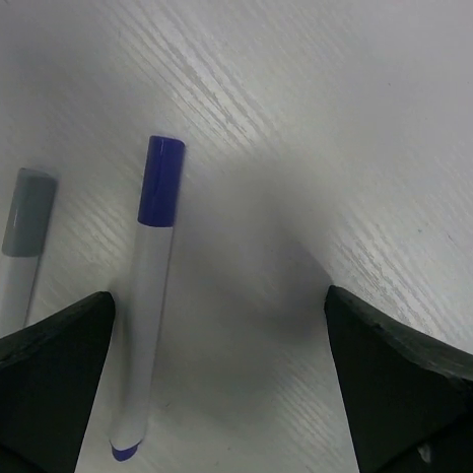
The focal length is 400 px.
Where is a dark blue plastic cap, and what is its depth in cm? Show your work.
Location: (161, 182)
Edges: (155, 227), (167, 138)
Apparent size = sqrt((167 - 155)^2 + (227 - 138)^2) = 90 px
Real size: about 3.1 cm
Depth = focal length * real size / apparent size = 400 * 3.1 / 90 = 13.8 cm
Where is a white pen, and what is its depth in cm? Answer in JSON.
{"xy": [156, 213], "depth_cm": 13.9}
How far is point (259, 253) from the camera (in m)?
0.15
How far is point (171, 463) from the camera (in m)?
0.16
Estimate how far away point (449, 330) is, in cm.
15.0
